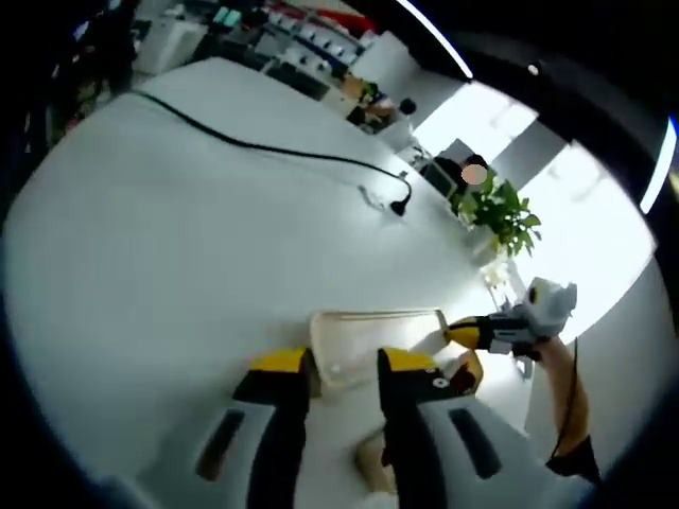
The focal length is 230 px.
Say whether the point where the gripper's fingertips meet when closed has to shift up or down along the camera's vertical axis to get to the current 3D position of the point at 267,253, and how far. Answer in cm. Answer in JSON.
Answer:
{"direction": "up", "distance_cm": 4.9}

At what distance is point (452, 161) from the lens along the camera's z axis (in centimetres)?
176.1

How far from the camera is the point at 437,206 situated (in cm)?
87.7

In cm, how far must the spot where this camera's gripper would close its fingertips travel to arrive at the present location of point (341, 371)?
4.1

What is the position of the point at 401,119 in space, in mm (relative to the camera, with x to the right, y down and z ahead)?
(622, -1489, 2134)

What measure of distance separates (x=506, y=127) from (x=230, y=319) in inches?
140.17

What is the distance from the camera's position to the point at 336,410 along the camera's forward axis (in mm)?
121

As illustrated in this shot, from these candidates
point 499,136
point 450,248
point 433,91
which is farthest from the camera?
point 433,91

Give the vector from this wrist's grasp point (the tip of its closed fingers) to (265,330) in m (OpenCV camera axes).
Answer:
(-0.049, 0.000, 0.004)

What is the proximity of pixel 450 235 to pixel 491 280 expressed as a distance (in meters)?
0.310

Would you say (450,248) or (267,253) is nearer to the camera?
(267,253)

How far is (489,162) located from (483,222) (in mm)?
2277

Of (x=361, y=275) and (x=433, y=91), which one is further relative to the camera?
(x=433, y=91)

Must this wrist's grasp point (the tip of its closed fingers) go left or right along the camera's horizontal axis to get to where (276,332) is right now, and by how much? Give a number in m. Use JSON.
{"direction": "left", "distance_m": 0.043}

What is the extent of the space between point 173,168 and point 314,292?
0.169 metres

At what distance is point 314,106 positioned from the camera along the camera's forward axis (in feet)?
2.044

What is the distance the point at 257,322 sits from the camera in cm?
12.8

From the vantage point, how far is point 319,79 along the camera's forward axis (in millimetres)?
1938

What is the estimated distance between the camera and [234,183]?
18.5cm

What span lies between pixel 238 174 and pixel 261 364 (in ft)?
0.596

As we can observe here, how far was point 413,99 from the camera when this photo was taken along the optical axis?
3.676 m

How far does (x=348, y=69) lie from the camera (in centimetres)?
326.3

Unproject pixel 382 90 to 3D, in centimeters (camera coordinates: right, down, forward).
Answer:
(76.8, -341.6, 378.0)

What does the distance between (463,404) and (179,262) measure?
163 mm

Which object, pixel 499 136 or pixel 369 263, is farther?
pixel 499 136

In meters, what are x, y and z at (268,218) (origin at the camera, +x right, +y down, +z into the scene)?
(-0.070, -0.029, 0.190)

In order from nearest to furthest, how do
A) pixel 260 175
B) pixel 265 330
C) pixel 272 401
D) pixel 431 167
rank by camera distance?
1. pixel 272 401
2. pixel 265 330
3. pixel 260 175
4. pixel 431 167
